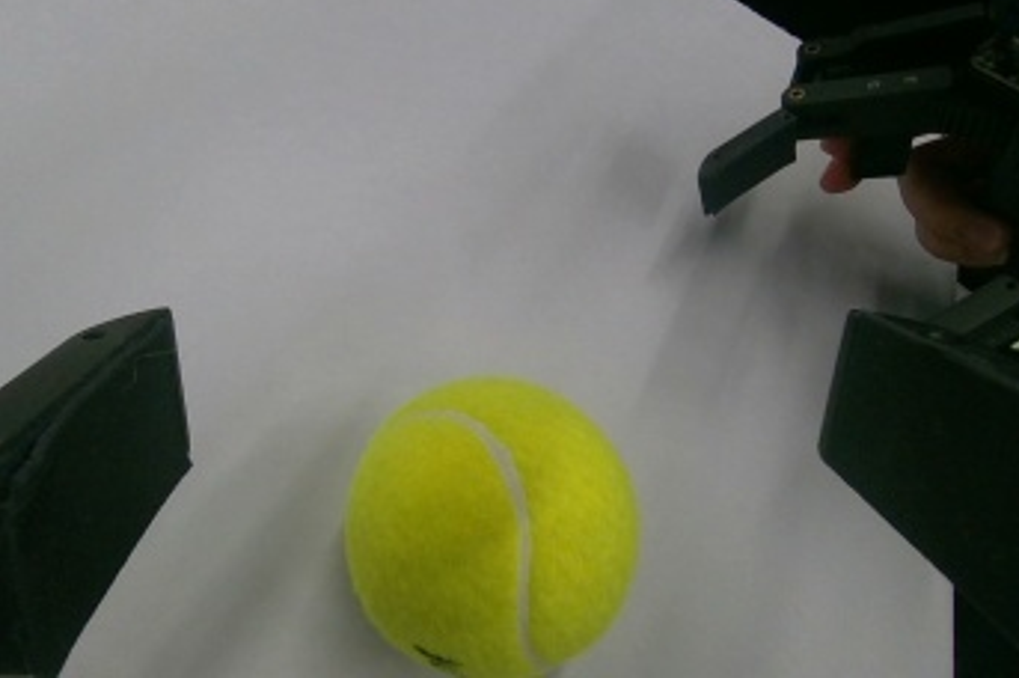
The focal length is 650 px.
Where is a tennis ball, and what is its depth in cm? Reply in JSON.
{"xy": [491, 512], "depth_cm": 12.1}
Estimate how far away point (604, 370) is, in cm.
22.5
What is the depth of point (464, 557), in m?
0.119
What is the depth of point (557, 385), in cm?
21.7
